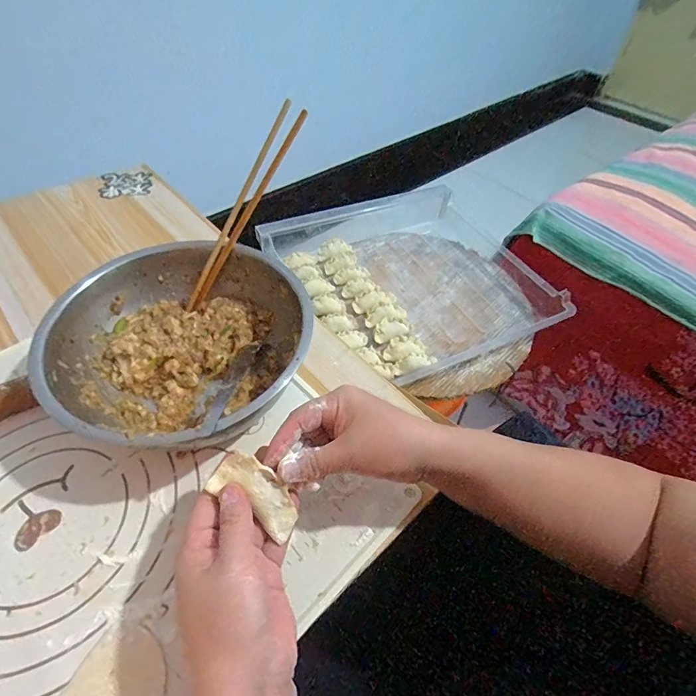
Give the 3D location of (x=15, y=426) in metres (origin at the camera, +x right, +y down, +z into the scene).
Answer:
(-0.304, 0.071, 0.367)

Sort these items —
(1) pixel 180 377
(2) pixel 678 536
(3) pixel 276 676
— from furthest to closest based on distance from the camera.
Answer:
(1) pixel 180 377 → (2) pixel 678 536 → (3) pixel 276 676

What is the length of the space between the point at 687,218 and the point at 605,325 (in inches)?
9.43

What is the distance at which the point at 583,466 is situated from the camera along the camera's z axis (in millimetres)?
316

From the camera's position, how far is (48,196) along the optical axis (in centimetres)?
60.4

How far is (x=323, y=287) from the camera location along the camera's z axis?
2.097 ft

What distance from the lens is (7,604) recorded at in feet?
0.936

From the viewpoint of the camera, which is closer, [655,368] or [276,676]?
[276,676]

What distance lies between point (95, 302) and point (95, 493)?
184 millimetres

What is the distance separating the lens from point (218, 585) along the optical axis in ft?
0.741

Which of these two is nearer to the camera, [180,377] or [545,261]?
[180,377]

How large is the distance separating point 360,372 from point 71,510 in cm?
28.3

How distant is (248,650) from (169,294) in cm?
35.3

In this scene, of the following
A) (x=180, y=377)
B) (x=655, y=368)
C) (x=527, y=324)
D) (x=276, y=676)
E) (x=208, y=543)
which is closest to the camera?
(x=276, y=676)

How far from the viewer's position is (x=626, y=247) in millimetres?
688

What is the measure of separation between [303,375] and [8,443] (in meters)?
0.270

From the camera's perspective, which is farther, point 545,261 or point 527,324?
point 545,261

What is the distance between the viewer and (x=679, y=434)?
2.300 ft

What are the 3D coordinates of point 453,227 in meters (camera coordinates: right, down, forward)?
(0.198, -0.227, 0.753)

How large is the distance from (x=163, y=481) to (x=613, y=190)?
0.911 m

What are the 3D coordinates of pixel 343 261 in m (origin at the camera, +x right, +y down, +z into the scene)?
(-0.008, -0.147, 0.677)

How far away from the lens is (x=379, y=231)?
769 mm

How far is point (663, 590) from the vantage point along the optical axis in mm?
297
